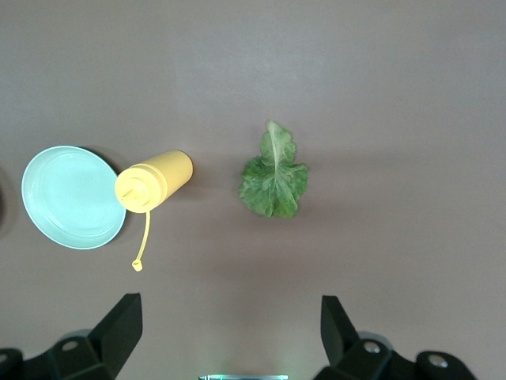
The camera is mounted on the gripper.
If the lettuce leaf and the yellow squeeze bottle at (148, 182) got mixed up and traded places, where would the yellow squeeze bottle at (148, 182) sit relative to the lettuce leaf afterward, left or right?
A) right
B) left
A
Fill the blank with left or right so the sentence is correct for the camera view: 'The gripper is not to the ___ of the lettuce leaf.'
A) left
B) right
B
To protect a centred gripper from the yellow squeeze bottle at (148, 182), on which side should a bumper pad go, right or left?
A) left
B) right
A
